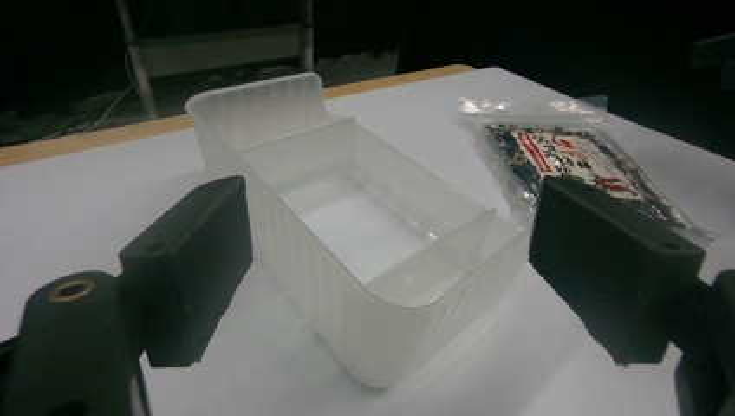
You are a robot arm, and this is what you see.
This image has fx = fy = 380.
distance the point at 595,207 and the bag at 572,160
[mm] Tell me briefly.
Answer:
Around 363 mm, point to point.
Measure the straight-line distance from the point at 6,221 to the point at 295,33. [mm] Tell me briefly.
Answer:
Looks like 1758 mm.
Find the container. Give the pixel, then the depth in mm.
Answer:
260,122, 316 mm
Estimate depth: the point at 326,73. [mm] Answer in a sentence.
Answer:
I'd say 2363 mm.
